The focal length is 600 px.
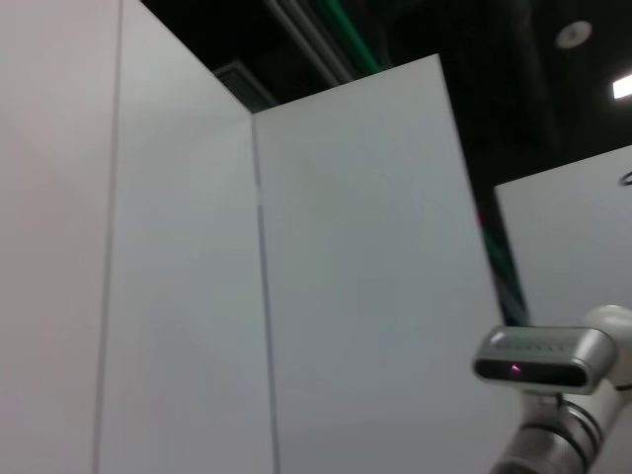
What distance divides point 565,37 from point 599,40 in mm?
215

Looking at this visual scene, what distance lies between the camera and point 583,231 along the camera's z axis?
1.426 meters

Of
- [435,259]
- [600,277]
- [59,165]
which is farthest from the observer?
[600,277]

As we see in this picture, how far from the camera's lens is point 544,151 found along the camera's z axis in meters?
4.036

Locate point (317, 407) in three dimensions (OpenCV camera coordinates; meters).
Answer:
(0.013, 0.265, 0.952)

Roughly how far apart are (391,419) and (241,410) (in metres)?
0.226

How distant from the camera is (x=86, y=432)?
2.081 feet

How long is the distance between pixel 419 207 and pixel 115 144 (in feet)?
1.659

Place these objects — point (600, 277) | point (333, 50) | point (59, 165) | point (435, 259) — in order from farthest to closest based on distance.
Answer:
point (333, 50)
point (600, 277)
point (435, 259)
point (59, 165)

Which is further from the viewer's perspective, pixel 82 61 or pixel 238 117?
pixel 238 117

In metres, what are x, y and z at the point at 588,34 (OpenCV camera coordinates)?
(1.592, -1.180, 3.474)

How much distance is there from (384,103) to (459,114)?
294.1cm

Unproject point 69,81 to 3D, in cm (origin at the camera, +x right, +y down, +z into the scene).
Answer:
(-29.4, -19.5, 74.5)

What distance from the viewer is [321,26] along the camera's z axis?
8.402 ft

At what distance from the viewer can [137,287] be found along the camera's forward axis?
2.494 ft

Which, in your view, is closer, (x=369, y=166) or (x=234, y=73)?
(x=369, y=166)

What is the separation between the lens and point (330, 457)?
36.06 inches

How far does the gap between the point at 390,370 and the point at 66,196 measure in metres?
0.534

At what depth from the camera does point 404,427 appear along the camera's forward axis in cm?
89.6

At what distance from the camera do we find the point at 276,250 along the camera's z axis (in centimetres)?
109.3

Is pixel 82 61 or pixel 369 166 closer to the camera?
pixel 82 61

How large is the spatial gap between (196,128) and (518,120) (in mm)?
3373

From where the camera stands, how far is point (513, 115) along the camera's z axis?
12.748 ft
